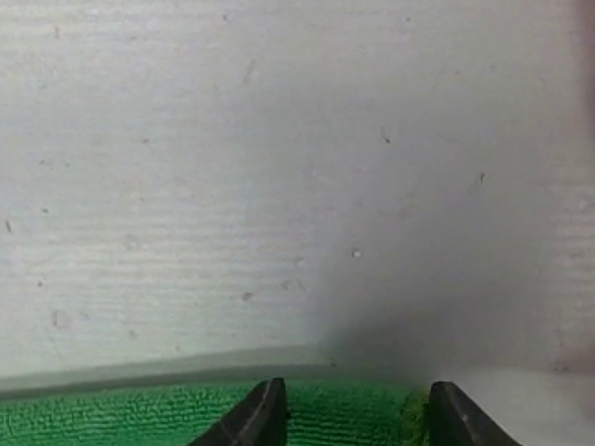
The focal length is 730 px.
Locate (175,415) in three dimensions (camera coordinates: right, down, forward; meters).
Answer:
(-0.029, 0.046, 0.172)

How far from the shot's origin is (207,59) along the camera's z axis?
5.72 inches

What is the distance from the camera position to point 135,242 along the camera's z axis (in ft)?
0.536

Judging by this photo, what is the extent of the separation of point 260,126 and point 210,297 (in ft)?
0.135

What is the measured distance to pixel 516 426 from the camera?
0.521 feet

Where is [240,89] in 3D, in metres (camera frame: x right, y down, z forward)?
(-0.011, -0.025, 0.146)

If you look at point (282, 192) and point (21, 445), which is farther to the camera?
point (21, 445)

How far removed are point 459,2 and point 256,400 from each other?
79mm

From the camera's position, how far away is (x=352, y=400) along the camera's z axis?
0.154 m

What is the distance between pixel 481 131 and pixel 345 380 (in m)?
0.064

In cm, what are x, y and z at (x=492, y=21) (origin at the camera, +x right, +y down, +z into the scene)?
(3.5, -3.6, 13.1)

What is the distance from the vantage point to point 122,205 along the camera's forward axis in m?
0.161

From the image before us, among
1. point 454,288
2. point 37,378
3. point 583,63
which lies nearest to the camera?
point 583,63

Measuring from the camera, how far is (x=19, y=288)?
17.5cm

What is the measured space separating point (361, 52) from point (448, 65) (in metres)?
0.016

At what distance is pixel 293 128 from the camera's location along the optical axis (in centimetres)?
14.6

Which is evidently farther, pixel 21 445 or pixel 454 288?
pixel 21 445

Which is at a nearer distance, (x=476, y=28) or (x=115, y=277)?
(x=476, y=28)

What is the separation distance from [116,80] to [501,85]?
7.5 cm

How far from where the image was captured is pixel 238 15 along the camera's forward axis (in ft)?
0.463

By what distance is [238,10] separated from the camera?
14.1 cm

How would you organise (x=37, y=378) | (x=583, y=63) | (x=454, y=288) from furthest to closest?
(x=37, y=378), (x=454, y=288), (x=583, y=63)

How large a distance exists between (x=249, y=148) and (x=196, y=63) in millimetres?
19
